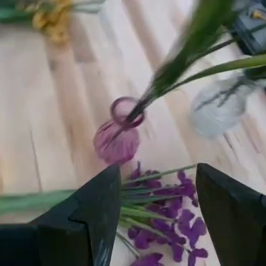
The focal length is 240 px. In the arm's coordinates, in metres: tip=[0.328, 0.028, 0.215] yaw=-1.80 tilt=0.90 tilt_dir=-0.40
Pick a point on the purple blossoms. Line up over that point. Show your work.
Purple blossoms: at (170, 221)
Going straight down, the gripper lands at: (107, 237)
Offset right in the image ≈ 0.080 m
Offset up in the image ≈ 0.021 m
Image right, in the arm's axes = (cos(yaw), sin(yaw)) = (cos(-1.80), sin(-1.80)) = (-0.227, -0.974)
Image up, in the arm's axes = (-sin(yaw), cos(yaw)) = (0.974, -0.227)
Move = offset right × image right + offset up × image up = 0.080 × (-0.227, -0.974) + 0.021 × (0.974, -0.227) = (0.002, -0.083) m
New position = tip + move = (0.328, 0.028) + (0.002, -0.083) = (0.330, -0.055) m
Length of the move = √(0.002² + (-0.083)²) = 0.083 m
Lined up already (within 0.02 m)? 0.083 ≥ 0.02, so no
